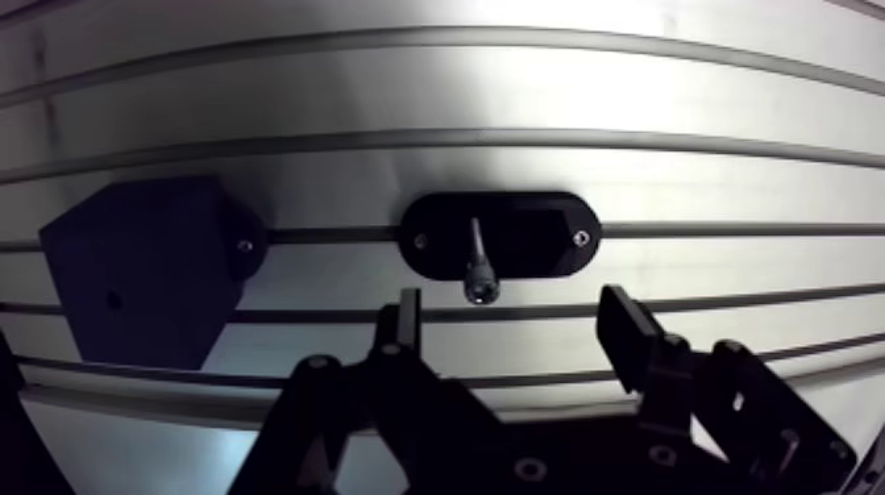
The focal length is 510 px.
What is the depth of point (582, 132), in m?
0.24
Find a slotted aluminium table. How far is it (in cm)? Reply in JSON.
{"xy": [527, 117], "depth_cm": 23.6}
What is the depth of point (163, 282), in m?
0.20
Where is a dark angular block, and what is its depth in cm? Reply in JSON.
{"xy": [138, 270], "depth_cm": 19.5}
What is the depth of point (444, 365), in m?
0.30
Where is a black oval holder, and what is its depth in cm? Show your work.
Location: (527, 237)
Opposite edges: (396, 237), (601, 234)
Span in pixels = sqrt((601 - 396)**2 + (237 - 234)**2) = 205 px
Physical span ~ 10.5 cm
Depth = focal length * physical span / span in pixels = 510 * 10.5 / 205 = 26.1 cm
